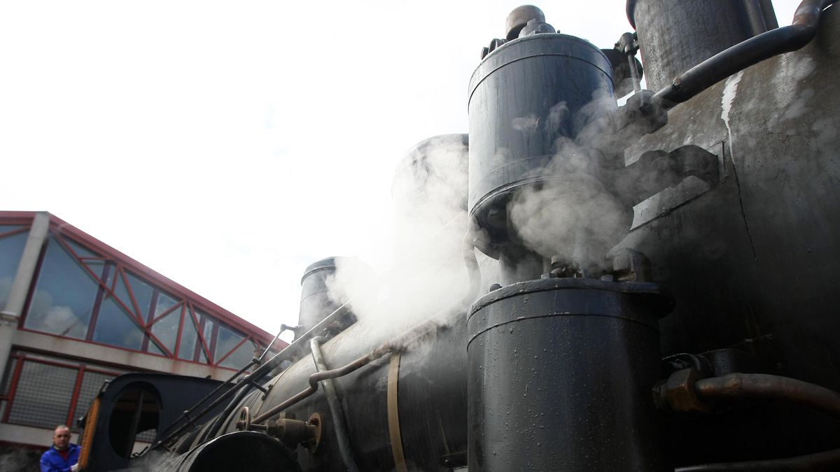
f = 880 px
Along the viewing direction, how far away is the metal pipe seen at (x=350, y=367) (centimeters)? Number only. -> 291
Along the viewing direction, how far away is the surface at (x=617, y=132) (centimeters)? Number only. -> 221
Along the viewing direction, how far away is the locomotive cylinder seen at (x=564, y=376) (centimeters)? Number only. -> 187
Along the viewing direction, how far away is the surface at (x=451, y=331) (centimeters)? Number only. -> 255
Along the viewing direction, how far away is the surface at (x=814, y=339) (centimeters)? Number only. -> 183
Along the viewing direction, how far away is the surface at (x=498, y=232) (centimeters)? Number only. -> 231
